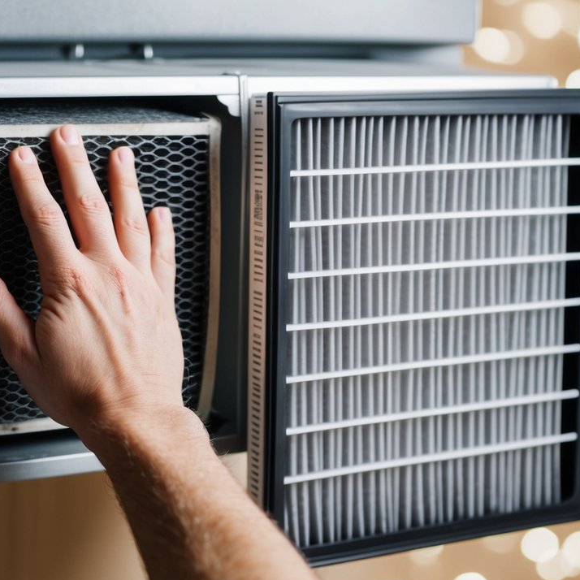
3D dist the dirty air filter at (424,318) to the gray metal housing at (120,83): 25.2 cm.
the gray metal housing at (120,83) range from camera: 100.8 cm.
